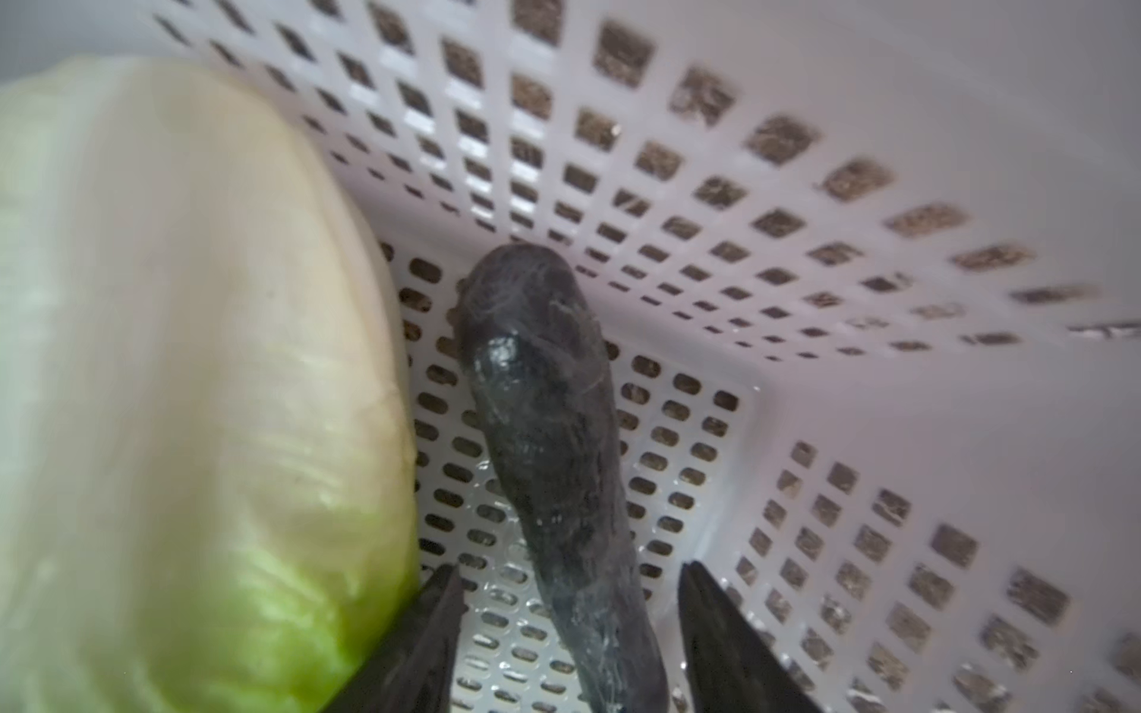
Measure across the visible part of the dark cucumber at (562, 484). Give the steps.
True size ≈ 3.1 cm
Endpoints: (508, 502), (620, 467)
Size in the image = sqrt((620 - 508)^2 + (502 - 467)^2) = 117 px
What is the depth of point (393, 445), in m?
0.08
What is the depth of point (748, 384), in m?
0.14
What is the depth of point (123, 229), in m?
0.06
